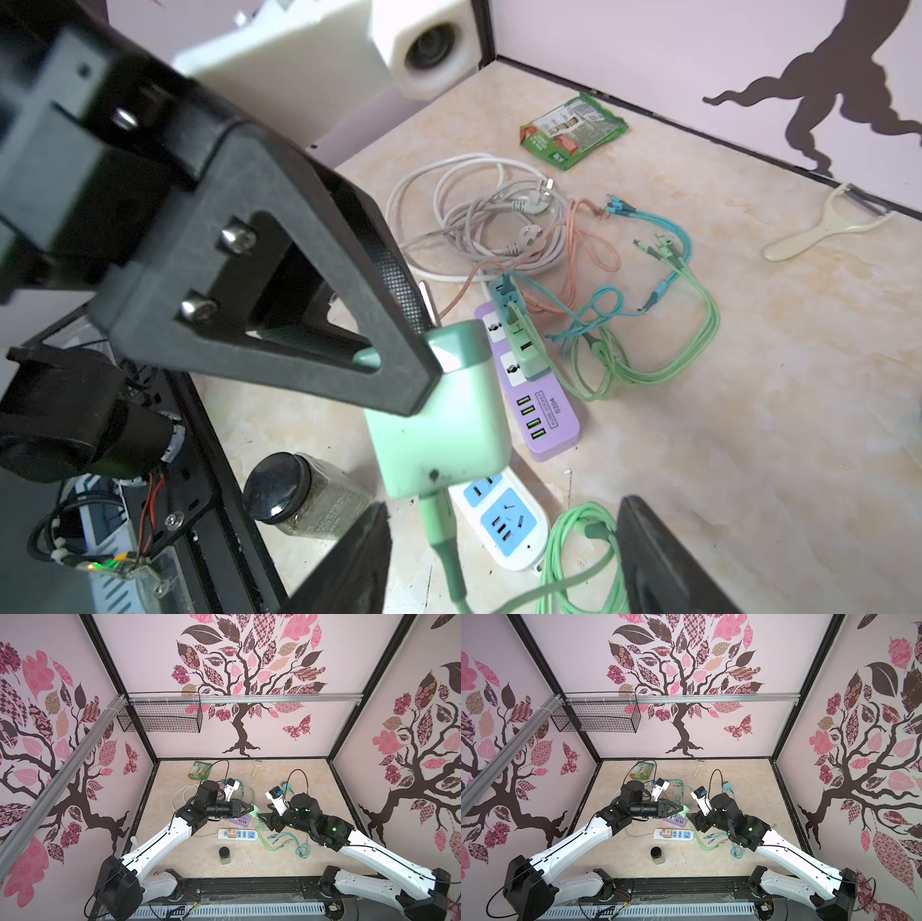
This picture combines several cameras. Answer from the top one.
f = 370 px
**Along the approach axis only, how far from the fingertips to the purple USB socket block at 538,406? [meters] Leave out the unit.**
0.199

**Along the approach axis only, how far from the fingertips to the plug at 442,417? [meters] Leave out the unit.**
0.023

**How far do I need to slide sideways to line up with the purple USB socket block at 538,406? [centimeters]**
right by 3.6

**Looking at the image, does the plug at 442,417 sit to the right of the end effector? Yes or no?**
no

